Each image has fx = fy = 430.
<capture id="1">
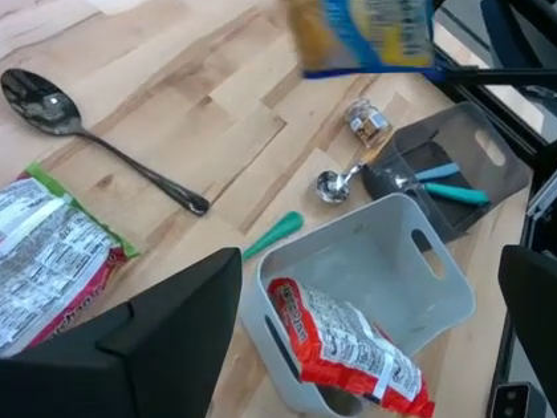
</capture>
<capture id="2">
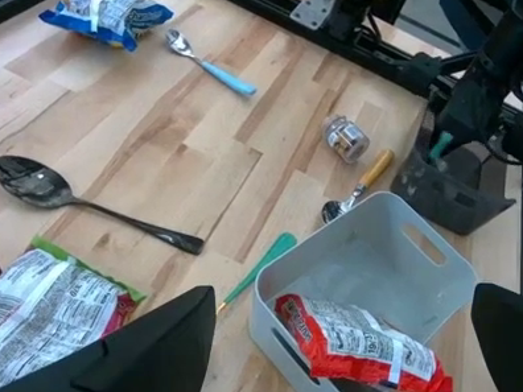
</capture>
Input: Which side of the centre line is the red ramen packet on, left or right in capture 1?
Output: left
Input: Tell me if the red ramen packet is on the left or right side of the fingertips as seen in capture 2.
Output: right
